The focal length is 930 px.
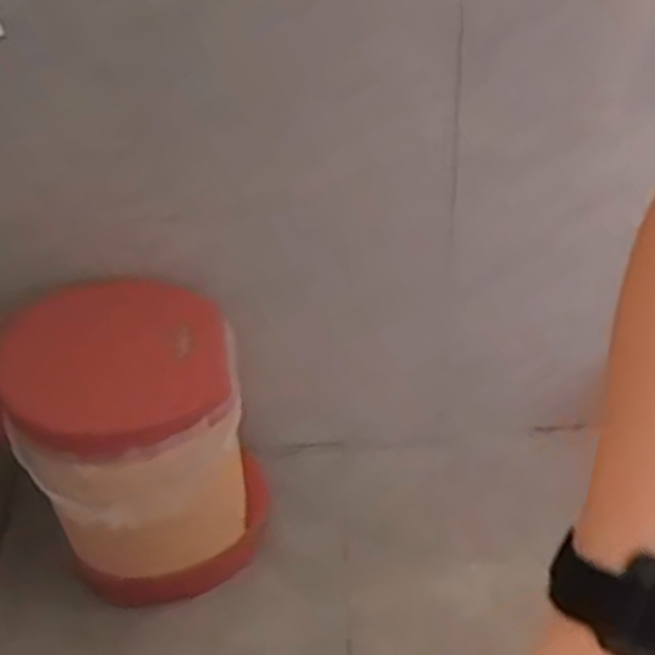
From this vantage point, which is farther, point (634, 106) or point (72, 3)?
point (634, 106)

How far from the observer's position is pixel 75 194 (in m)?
0.935

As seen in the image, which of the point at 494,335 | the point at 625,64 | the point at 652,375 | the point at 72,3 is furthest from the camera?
the point at 494,335

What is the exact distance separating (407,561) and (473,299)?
294 millimetres

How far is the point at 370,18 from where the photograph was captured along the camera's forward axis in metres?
0.796

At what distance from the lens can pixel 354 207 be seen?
926 millimetres

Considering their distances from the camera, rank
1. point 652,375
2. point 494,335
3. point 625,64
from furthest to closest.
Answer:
point 494,335
point 625,64
point 652,375

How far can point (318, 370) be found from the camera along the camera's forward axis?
105.0 centimetres

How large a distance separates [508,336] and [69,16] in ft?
1.897

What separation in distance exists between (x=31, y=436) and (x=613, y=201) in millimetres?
626

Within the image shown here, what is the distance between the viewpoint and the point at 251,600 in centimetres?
101.4

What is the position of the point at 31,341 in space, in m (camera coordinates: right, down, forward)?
(-0.262, 0.012, 0.868)

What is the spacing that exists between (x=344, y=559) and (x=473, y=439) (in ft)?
0.863

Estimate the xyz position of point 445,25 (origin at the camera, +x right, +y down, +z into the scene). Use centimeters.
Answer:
(10.5, -26.9, 81.8)

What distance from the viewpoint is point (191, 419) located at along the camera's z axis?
885 millimetres

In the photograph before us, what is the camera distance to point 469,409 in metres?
1.149

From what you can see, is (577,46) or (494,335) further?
(494,335)

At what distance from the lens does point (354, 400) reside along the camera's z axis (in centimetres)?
109.6

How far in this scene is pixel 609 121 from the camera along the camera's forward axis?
0.911 metres

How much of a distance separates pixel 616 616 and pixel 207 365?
0.631 metres

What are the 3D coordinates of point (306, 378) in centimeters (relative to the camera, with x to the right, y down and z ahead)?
(-2.2, 5.7, 105.6)

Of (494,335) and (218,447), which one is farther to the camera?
(494,335)

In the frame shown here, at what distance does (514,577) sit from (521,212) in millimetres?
384
